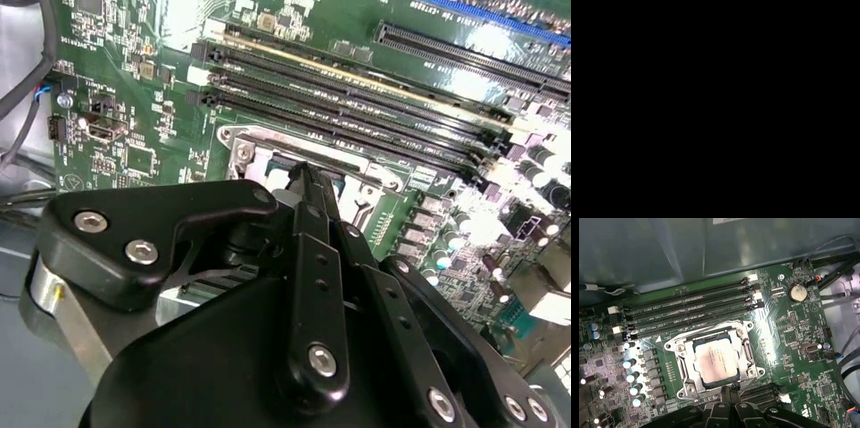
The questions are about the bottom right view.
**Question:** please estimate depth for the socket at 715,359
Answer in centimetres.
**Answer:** Maybe 19.1 cm.

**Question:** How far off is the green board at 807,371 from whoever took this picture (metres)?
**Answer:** The depth is 0.210 m.

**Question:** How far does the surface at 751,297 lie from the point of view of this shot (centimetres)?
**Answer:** I'd say 19.2 cm.

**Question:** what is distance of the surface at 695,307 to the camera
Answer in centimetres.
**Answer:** Roughly 19.6 cm from the viewpoint.

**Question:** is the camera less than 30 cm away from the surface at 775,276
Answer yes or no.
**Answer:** yes

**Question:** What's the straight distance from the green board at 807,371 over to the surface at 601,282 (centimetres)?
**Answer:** approx 23.6 cm

